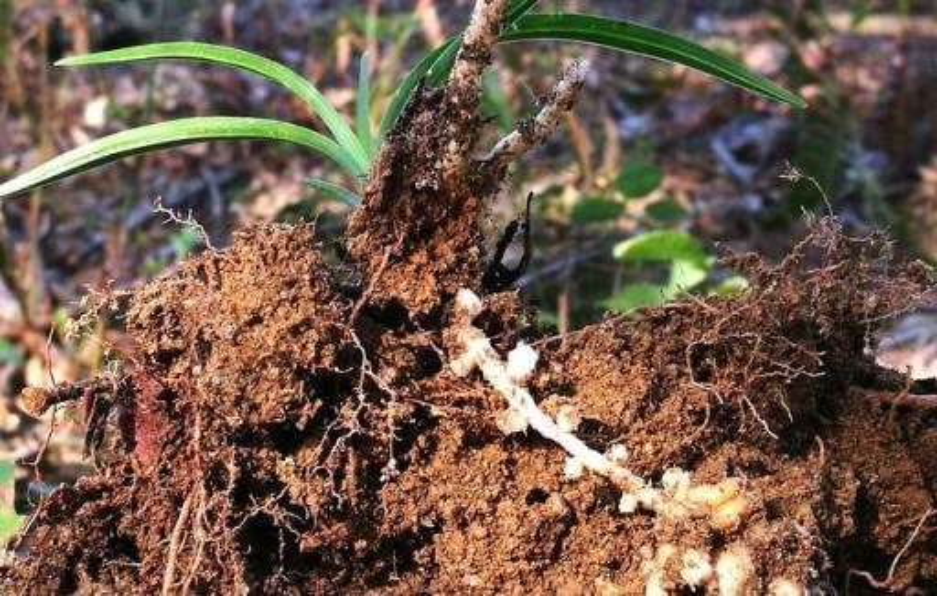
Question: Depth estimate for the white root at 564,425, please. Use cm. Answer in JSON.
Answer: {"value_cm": 30.5}

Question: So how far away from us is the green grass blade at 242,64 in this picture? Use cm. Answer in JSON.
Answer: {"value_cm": 34.4}

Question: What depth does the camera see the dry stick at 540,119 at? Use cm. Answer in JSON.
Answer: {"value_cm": 31.9}

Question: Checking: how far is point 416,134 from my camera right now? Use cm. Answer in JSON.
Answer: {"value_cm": 31.6}

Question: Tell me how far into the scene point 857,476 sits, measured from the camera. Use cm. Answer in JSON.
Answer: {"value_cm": 33.3}

